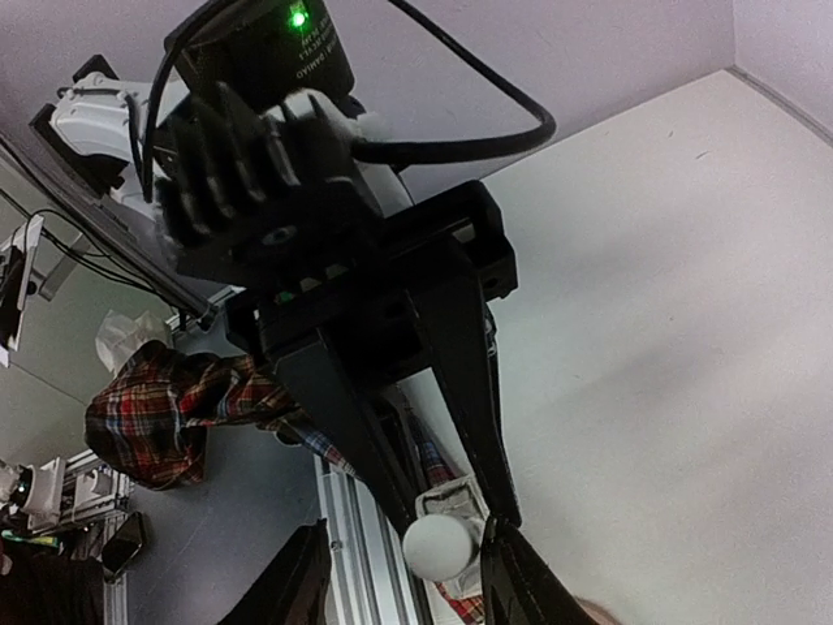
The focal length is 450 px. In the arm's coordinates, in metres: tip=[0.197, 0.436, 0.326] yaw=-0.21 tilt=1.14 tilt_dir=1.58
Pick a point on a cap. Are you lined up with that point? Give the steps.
Cap: at (443, 547)
Where the gripper would land if lowered straight down: (417, 538)
Gap right in the picture ≈ 0.006 m
Gap up in the picture ≈ -0.002 m
Picture right, in the arm's axes = (cos(yaw), sin(yaw)) = (cos(-0.21), sin(-0.21)) = (0.978, -0.208)
Picture up, in the arm's axes = (-sin(yaw), cos(yaw)) = (0.208, 0.978)
Move = gap right · picture right + gap up · picture up = 0.006 · (0.978, -0.208) + (-0.002) · (0.208, 0.978) = (0.005, -0.003) m
New position = tip + move = (0.197, 0.436) + (0.005, -0.003) = (0.202, 0.433) m
Distance to move = √(0.005² + (-0.003)²) = 0.006 m
Lined up (within 0.02 m)? 0.006 < 0.02, so yes
